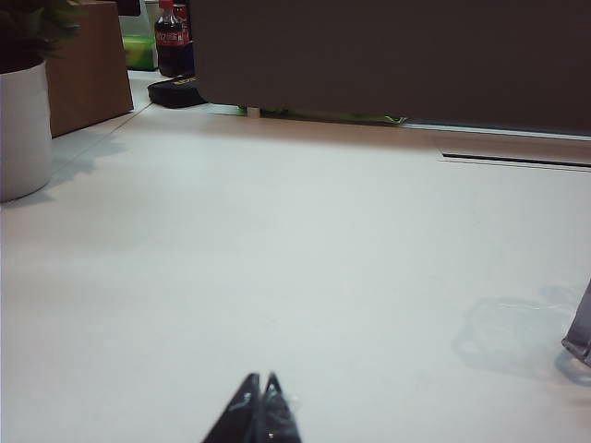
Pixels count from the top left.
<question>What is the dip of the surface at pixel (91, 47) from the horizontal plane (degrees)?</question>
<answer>~87°</answer>
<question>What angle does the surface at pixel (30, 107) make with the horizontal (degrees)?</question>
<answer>~80°</answer>
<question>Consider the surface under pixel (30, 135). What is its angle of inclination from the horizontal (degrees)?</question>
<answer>~79°</answer>
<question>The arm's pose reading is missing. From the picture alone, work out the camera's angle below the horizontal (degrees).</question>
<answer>~31°</answer>
